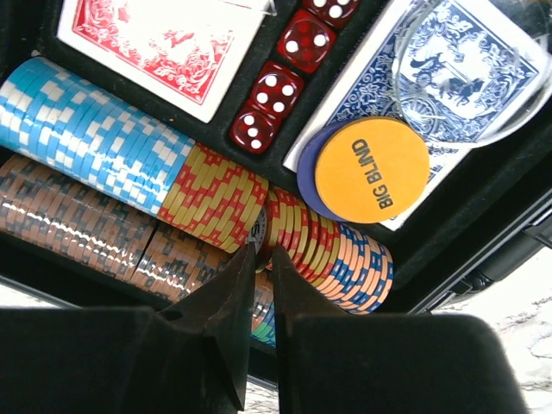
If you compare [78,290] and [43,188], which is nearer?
[43,188]

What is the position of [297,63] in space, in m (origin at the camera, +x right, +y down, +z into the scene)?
(0.008, -0.057, 0.131)

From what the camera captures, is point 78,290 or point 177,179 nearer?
point 177,179

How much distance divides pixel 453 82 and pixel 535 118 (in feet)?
0.114

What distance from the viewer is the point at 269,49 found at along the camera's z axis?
134 millimetres

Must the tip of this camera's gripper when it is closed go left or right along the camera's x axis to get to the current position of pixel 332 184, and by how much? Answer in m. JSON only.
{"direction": "right", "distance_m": 0.029}

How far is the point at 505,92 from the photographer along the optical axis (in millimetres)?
126

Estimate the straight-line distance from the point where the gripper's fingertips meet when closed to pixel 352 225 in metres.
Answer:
0.048

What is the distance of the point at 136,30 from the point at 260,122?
0.189ft

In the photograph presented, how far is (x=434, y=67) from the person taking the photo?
123 millimetres

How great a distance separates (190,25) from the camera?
4.88 inches

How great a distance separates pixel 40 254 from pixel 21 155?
5.2 centimetres

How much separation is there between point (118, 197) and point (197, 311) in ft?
0.280

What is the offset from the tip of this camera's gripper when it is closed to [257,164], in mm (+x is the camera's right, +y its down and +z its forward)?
(-3, -40, 3)

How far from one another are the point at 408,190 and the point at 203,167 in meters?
0.087

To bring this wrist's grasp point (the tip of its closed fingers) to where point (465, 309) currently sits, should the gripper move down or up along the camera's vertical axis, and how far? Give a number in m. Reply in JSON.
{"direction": "down", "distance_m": 0.047}

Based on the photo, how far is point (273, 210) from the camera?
0.147 metres

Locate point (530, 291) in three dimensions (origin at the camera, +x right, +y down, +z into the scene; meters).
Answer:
(0.163, 0.052, 0.216)

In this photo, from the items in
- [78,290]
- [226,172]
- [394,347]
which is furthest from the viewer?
[78,290]

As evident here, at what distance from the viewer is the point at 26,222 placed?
0.147 meters

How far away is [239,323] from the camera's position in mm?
101

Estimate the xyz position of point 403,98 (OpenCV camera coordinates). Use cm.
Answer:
(4.8, -4.3, 12.9)

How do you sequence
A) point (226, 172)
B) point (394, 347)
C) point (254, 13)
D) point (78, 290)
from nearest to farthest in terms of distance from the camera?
point (394, 347), point (254, 13), point (226, 172), point (78, 290)

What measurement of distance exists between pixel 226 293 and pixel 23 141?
0.102 m

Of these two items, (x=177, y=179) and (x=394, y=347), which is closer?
(x=394, y=347)

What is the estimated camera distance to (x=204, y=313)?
0.076 metres

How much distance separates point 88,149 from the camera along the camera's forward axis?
0.128 m
